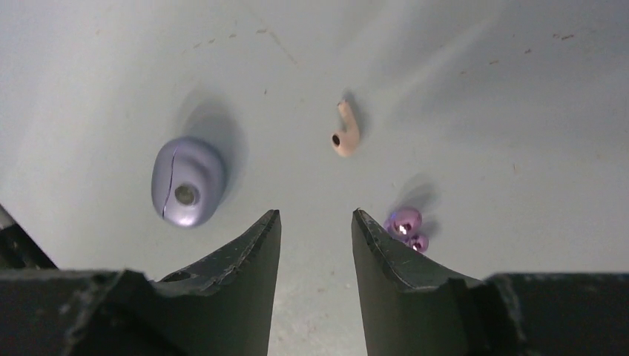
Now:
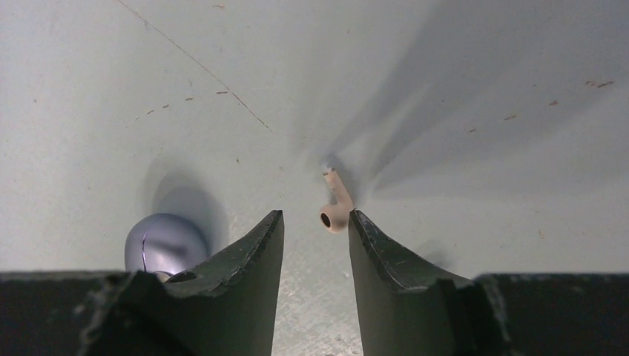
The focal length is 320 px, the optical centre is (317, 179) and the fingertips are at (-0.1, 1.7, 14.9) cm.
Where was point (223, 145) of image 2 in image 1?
[255, 78]
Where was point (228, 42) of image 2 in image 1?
out of view
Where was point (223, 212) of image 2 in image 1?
[246, 140]
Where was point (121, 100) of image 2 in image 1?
[173, 34]
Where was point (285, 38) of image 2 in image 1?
out of view
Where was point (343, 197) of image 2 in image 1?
[352, 126]
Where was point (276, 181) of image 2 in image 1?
[296, 111]
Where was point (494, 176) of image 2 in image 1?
[477, 115]
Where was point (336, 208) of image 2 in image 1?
[346, 134]
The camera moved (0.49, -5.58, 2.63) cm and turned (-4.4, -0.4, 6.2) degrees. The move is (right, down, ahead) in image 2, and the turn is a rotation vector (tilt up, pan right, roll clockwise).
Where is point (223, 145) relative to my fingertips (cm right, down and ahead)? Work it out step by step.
In image 1: (255, 78)
Lens distortion: small
With the camera's turn undone = (255, 78) rotated by (4.4, 0.4, -6.2) degrees = (244, 58)
Shift in y = 58 - 145 = -87 px
Pixels from centre = 58 - 179 = -121 px
Depth = (focal length × move down - pixels from centre × move ahead) / shift = (320 × (-5.58) - (-121) × 2.63) / (-87) = (-1785.6 - (-318.23)) / (-87) = -1467.37 / (-87) = 16.9 cm
Right of the camera = (x - centre x) × depth / focal length = (223 - 317) × 16.9 / 320 = -5.0 cm
Down from the camera = (y - centre y) × depth / focal length = (145 - 179) × 16.9 / 320 = -1.8 cm
From the fingertips = (right, down, depth) - fingertips = (-5.0, -1.8, 16.9) - (-0.1, 1.7, 14.9) = (-4.9, -3.5, 2.0) cm
If I closed now, would that point be between the fingertips? no
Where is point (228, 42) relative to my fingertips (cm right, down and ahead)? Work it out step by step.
In image 1: out of view, so can't triangulate
Depth by eye ≈ 14.5 cm
Right of the camera = (x - centre x) × depth / focal length = (228 - 317) × 14.5 / 320 = -4.0 cm
Down from the camera = (y - centre y) × depth / focal length = (42 - 179) × 14.5 / 320 = -6.2 cm
From the fingertips = (right, down, depth) - fingertips = (-4.0, -6.2, 14.5) - (-0.1, 1.7, 14.9) = (-3.9, -7.9, -0.4) cm
If I closed now, would that point be between the fingertips? no
